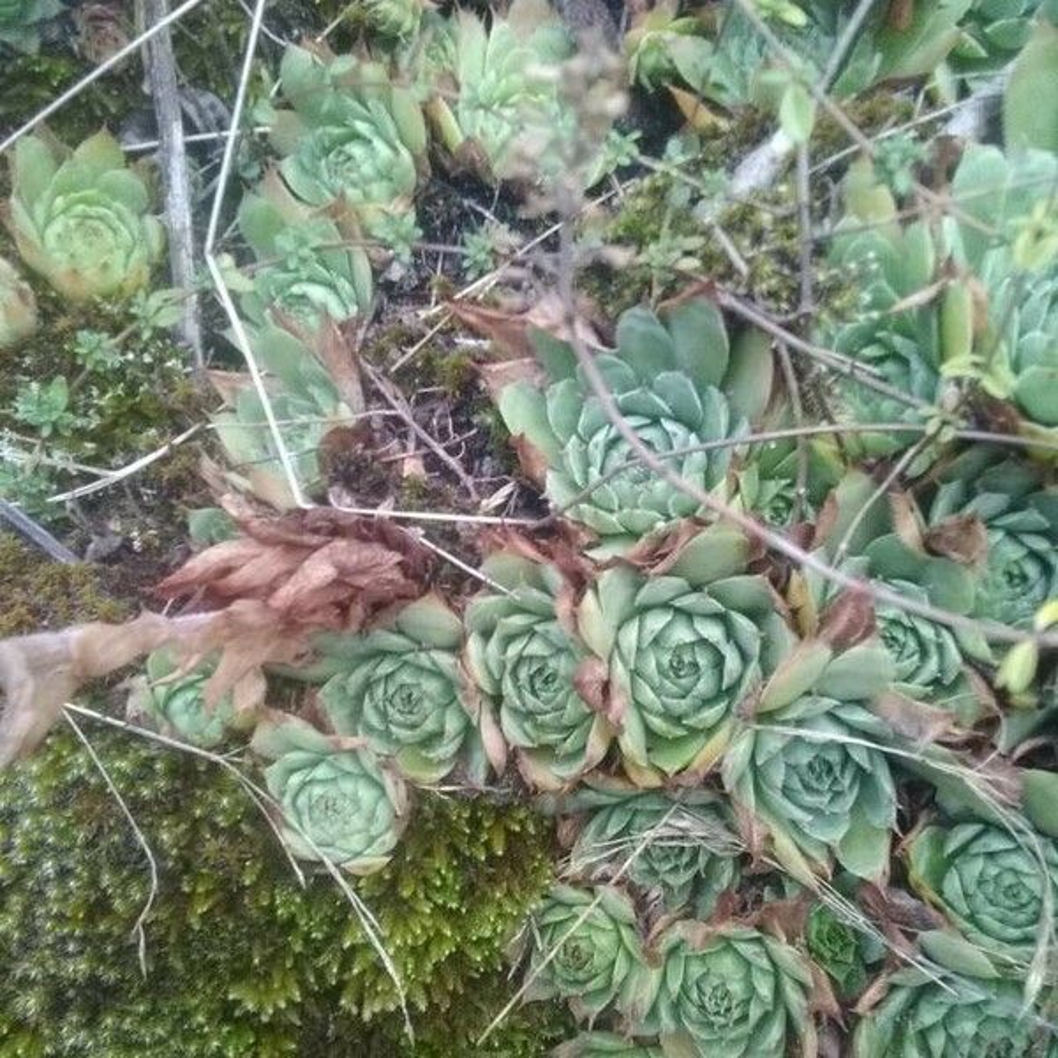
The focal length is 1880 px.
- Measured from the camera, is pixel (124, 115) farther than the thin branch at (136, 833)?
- yep
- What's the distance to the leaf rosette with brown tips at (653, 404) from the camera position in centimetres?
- 44.6 cm
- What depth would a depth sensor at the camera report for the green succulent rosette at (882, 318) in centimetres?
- 44.2 cm
